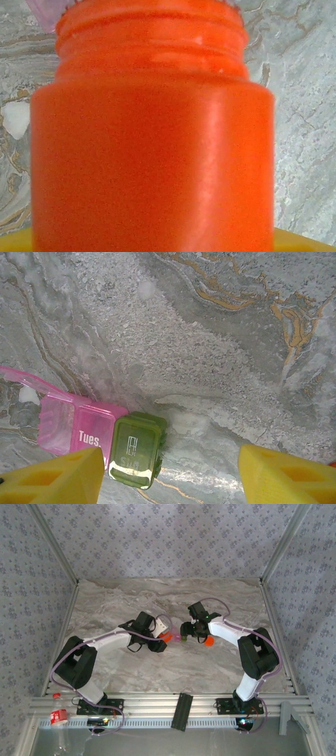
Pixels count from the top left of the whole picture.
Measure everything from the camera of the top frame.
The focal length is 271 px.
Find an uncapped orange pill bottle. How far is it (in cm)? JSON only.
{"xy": [153, 172], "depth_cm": 4.7}
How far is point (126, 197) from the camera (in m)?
0.048
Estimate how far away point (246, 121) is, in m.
0.052
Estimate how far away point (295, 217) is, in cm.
16.9
